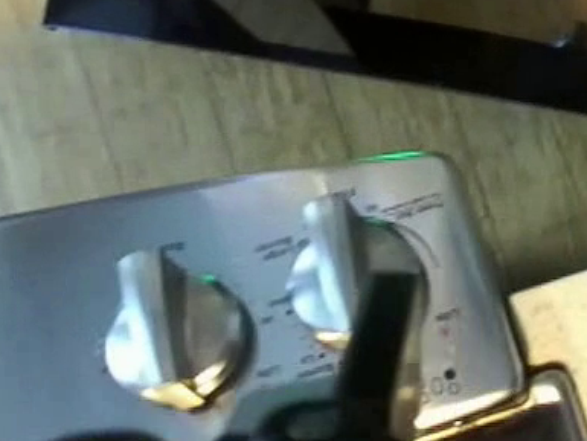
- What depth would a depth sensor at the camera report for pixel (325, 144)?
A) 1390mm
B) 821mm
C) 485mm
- A) 1390mm
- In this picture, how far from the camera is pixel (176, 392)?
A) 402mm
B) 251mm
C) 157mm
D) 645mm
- A) 402mm
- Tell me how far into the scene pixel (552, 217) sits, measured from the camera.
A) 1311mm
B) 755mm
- A) 1311mm
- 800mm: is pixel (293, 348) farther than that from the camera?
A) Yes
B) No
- B) No
